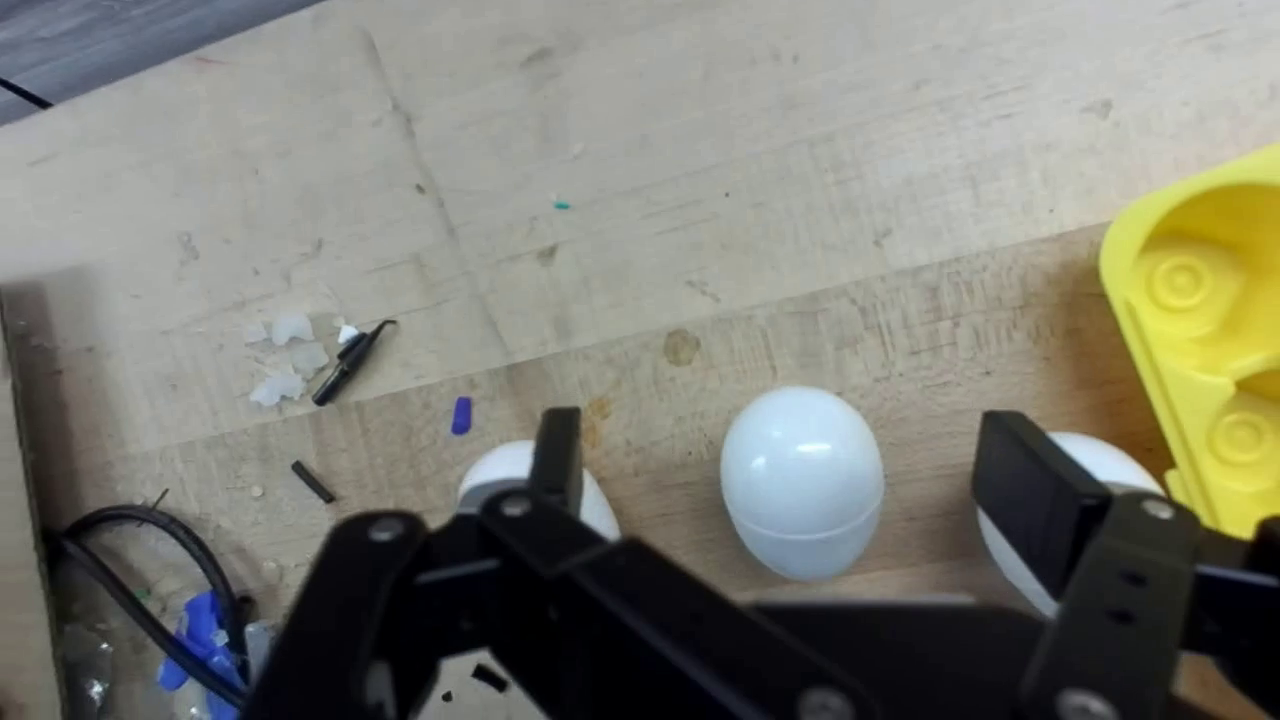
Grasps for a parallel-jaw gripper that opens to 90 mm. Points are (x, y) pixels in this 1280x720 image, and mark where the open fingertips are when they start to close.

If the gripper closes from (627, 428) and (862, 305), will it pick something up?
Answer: No

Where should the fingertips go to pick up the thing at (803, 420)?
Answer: [[700, 506], [903, 438]]

